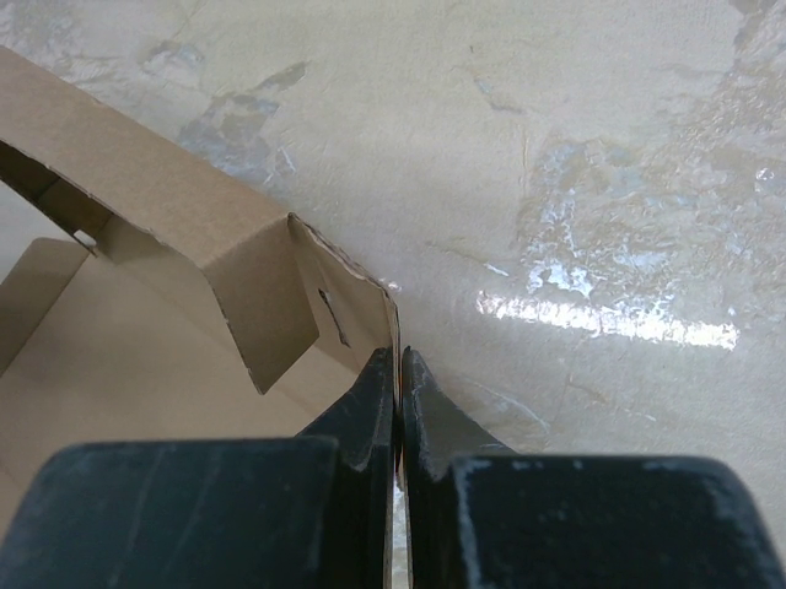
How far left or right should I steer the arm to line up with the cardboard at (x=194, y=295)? 11.7cm to the left.
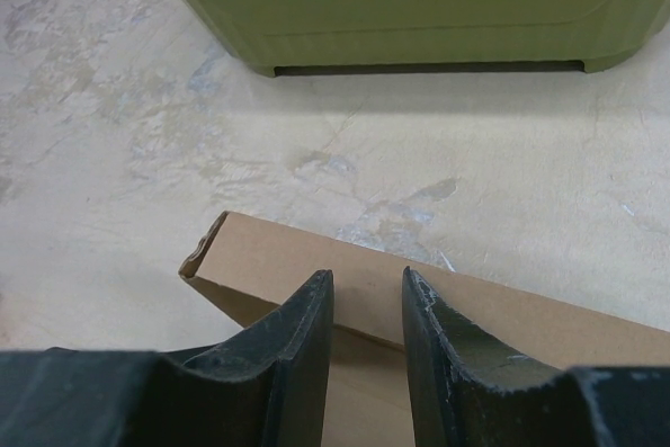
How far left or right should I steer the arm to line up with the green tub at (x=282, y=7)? 5.3cm to the left.
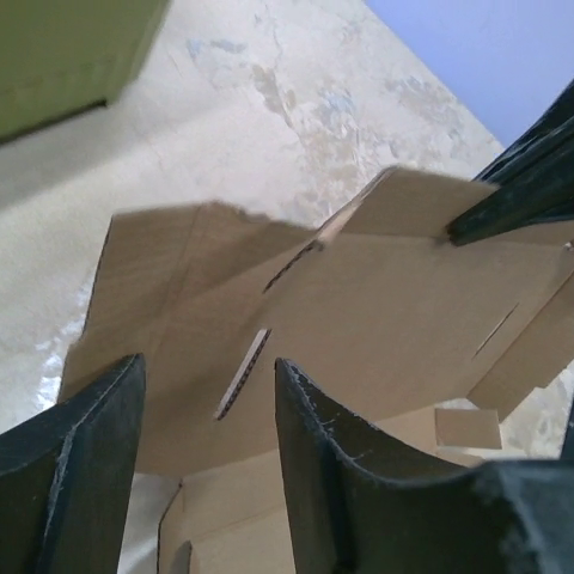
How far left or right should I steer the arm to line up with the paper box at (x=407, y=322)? 8.5cm to the right.
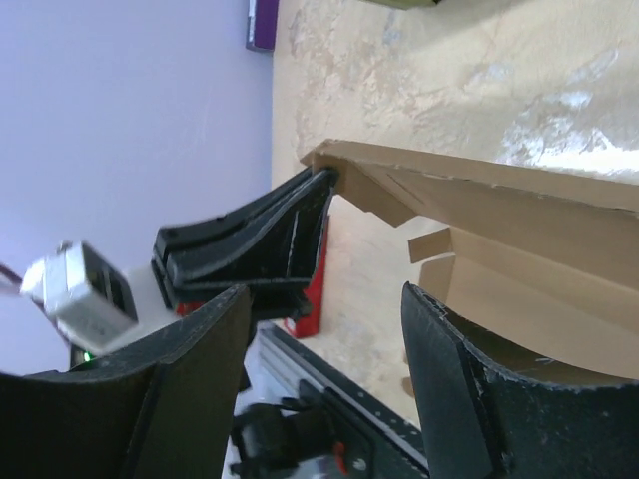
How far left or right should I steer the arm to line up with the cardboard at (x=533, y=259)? 15.1cm to the right.
